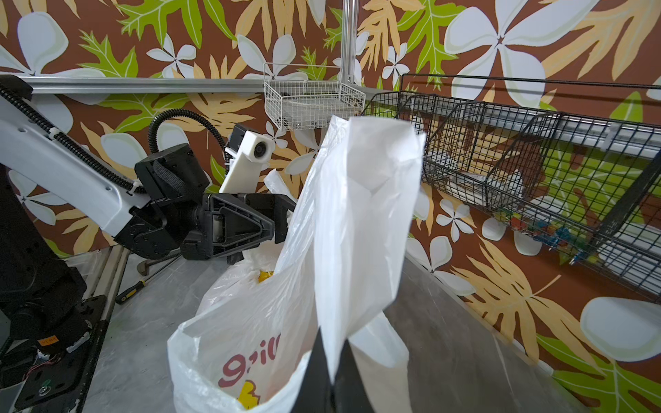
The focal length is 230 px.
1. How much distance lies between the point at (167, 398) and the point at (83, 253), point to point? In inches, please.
~20.9 in
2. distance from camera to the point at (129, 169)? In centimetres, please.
~61.9 cm
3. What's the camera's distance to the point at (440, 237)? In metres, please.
~0.601 m
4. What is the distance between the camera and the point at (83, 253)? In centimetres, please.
~64.9 cm
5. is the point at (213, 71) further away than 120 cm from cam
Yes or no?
No
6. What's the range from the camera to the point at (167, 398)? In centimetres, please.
~37.6 cm
